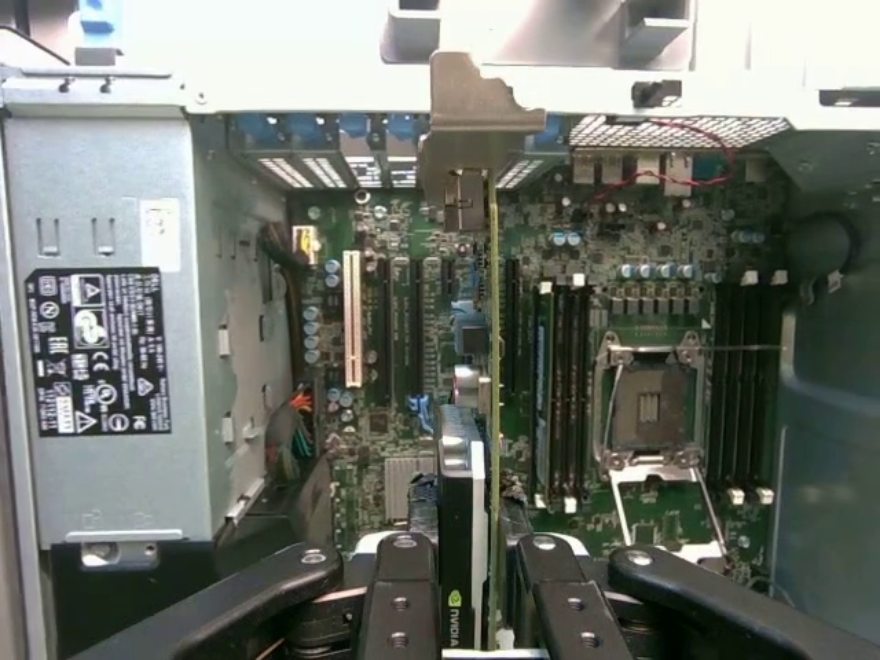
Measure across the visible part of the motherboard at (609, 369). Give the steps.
Physical size ~ 31.8 cm
Edge pixels: (307, 369), (777, 369)
Size in the image = 777 - 307 = 470 px
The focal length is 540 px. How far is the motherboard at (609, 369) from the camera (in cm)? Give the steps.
Depth = focal length * physical size / size in the image = 540 * 31.8 / 470 = 36.5 cm
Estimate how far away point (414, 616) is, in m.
0.081
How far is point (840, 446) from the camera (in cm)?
31.8
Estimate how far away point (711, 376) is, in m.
0.367
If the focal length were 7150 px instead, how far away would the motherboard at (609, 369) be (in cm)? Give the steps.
Depth = focal length * physical size / size in the image = 7150 * 31.8 / 470 = 483.8 cm
